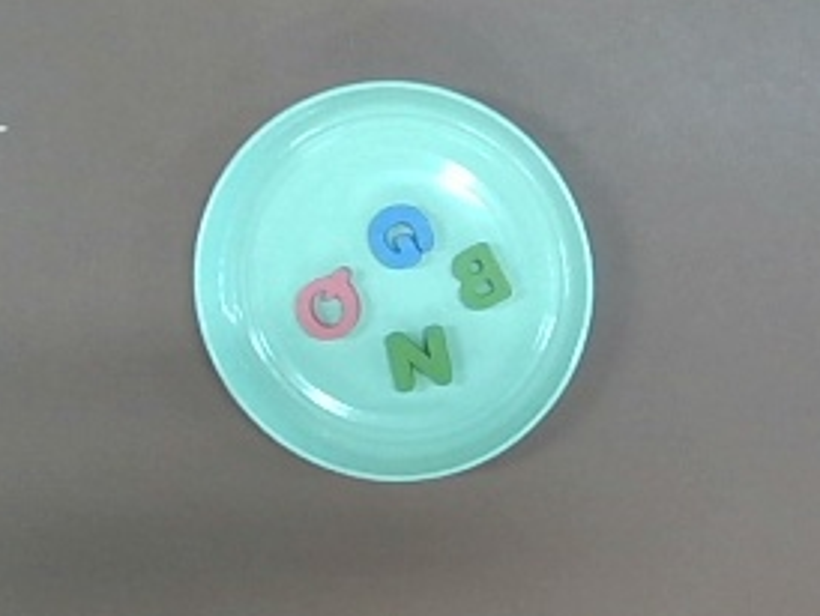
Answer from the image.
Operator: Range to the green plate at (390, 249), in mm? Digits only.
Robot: 588
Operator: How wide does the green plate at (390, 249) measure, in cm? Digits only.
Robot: 20
